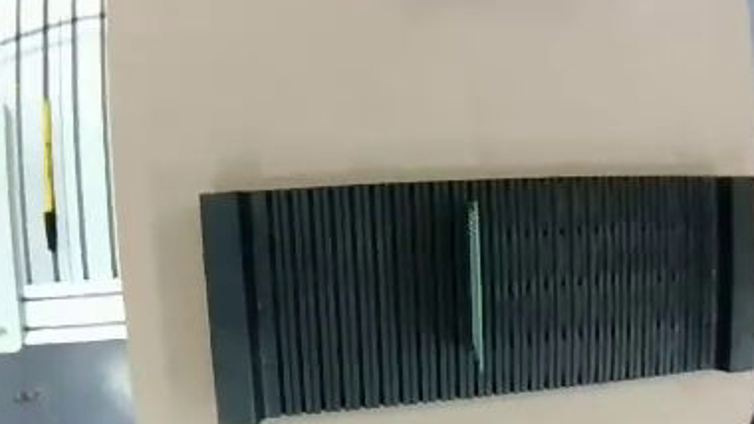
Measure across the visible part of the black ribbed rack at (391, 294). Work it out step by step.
Real span ≈ 17.3 cm
Opposite edges: (476, 181), (493, 392)
Span in the image = √((493 - 476)² + (392 - 181)²) = 212 px
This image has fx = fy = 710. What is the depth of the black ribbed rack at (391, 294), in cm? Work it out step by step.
Distance from the camera = focal length · real span / span in the image = 710 · 17.3 / 212 = 57.9 cm
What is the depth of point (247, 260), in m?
0.519
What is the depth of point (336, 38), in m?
0.541
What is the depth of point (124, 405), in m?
1.453
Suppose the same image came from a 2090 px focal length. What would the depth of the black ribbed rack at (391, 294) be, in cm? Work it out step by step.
Distance from the camera = focal length · real span / span in the image = 2090 · 17.3 / 212 = 170.6 cm
